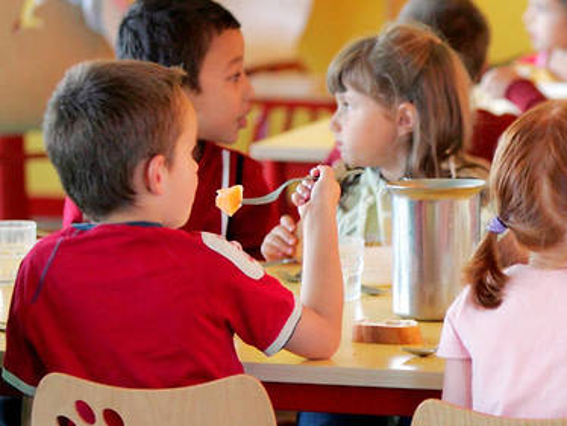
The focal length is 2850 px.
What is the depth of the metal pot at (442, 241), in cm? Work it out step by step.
Edges: (436, 178), (436, 320)
Actual size: about 19.1 cm
Size in the image = 320 - 178 = 142 px
Depth = focal length * actual size / size in the image = 2850 * 19.1 / 142 = 383.3 cm
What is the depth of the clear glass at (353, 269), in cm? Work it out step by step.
Edges: (351, 236), (351, 302)
Actual size: about 9.2 cm
Size in the image = 302 - 236 = 66 px
Depth = focal length * actual size / size in the image = 2850 * 9.2 / 66 = 397.3 cm
